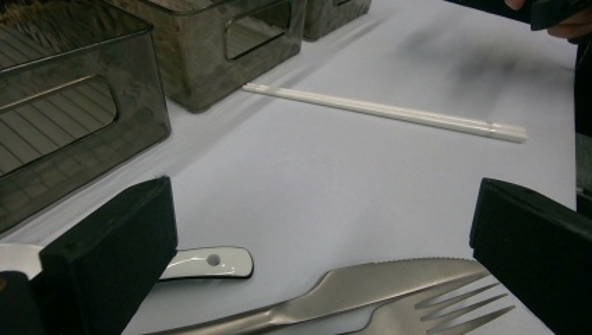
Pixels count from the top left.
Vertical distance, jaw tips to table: 6.8 centimetres
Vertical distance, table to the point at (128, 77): 5.6 centimetres
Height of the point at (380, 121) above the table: 0.0 centimetres
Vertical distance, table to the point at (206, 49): 4.9 centimetres
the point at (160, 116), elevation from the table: 2.1 centimetres
